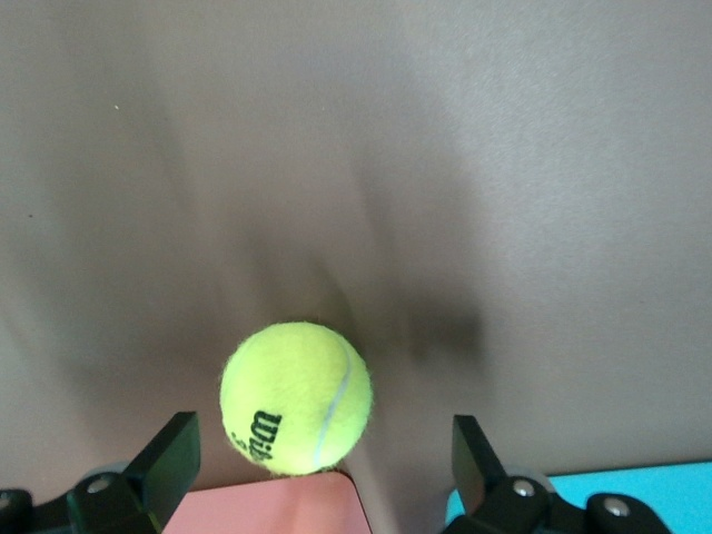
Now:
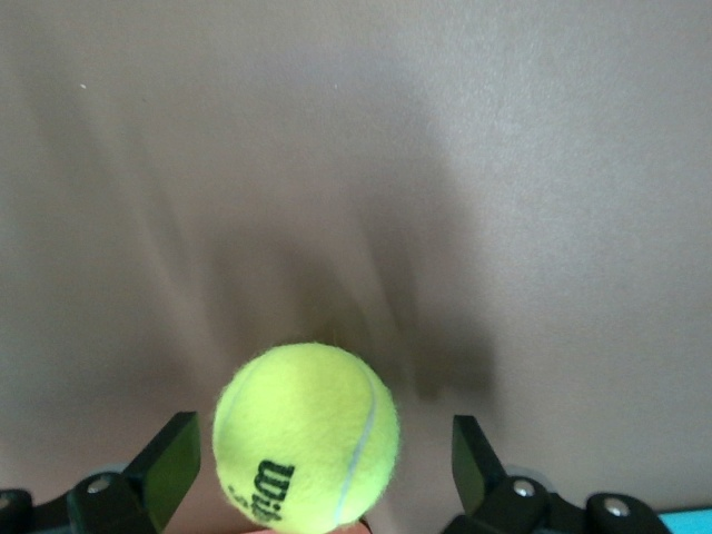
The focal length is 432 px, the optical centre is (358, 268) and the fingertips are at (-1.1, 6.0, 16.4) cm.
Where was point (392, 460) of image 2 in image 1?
[364, 416]
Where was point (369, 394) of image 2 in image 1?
[345, 363]
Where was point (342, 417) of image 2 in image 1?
[320, 379]
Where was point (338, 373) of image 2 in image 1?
[320, 345]
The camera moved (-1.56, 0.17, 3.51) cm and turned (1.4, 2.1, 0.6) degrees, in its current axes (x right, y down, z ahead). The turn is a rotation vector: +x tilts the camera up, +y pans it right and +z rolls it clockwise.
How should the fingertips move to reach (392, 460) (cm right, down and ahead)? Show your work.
Match in image 1: (364, 416)
Lens distortion: small
Corrected for the turn = (364, 416) rotated by (-1.4, -2.1, -0.6) degrees = (350, 428)
Shift in x = 350 − 392 = -42 px
Pixels from centre = 350 − 358 = -8 px
Depth = (focal length × move right − pixels from centre × move ahead) / shift = (432 × (-1.56) − (-8) × 3.51) / (-42) = (-673.92 − (-28.08)) / (-42) = -645.84 / (-42) = 15.4 cm
Right of the camera = (x − centre x) × depth / focal length = (392 − 358) × 15.4 / 432 = 1.2 cm
Down from the camera = (y − centre y) × depth / focal length = (460 − 268) × 15.4 / 432 = 6.8 cm
From the fingertips = (right, down, depth) − fingertips = (1.2, 6.8, 15.4) − (-1.1, 6.0, 16.4) = (2.3, 0.8, -1.0) cm
Is that point where the fingertips would close? maybe
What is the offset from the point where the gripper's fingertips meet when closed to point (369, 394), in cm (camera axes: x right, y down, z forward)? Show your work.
Match in image 1: (345, 363)
Lens distortion: small
Corrected for the turn = (345, 363) rotated by (-1.4, -2.1, -0.6) degrees = (330, 375)
Shift in x = 330 − 369 = -39 px
Pixels from centre = 330 − 358 = -28 px
Depth = (focal length × move right − pixels from centre × move ahead) / shift = (432 × (-1.56) − (-28) × 3.51) / (-39) = (-673.92 − (-98.28)) / (-39) = -575.64 / (-39) = 14.8 cm
Right of the camera = (x − centre x) × depth / focal length = (369 − 358) × 14.8 / 432 = 0.4 cm
Down from the camera = (y − centre y) × depth / focal length = (394 − 268) × 14.8 / 432 = 4.3 cm
From the fingertips = (right, down, depth) − fingertips = (0.4, 4.3, 14.8) − (-1.1, 6.0, 16.4) = (1.5, -1.7, -1.6) cm
Is that point where the fingertips would close? no
